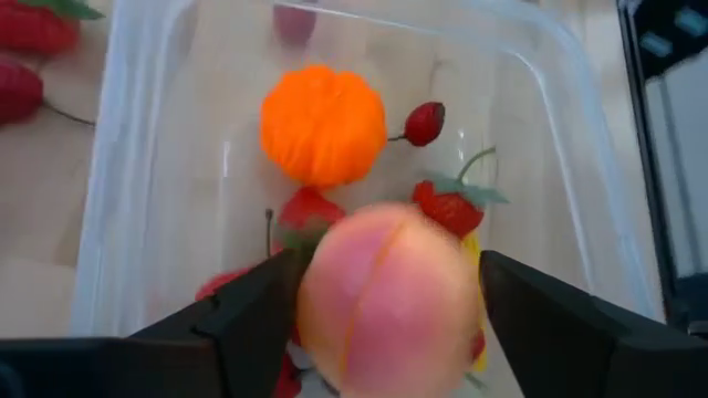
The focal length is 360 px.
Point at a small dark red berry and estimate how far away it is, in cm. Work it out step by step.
Pixel: (426, 123)
Endpoints: (409, 141), (442, 104)
Apparent size = sqrt((442 - 409)^2 + (141 - 104)^2) = 50 px
Actual size ≈ 2.4 cm
Distance from the camera = focal length * actual size / apparent size = 360 * 2.4 / 50 = 17.3 cm
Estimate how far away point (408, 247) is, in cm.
9.0
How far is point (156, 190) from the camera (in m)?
0.146
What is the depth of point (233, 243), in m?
0.151
